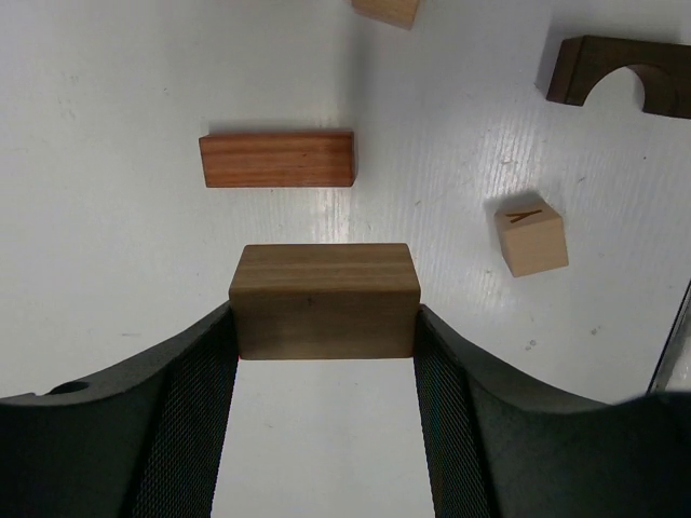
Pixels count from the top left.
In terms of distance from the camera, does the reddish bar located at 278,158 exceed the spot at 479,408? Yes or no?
Yes
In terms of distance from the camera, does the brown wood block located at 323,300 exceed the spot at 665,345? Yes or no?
No
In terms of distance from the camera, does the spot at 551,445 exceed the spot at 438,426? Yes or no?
No
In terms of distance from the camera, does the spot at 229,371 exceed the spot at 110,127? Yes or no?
No
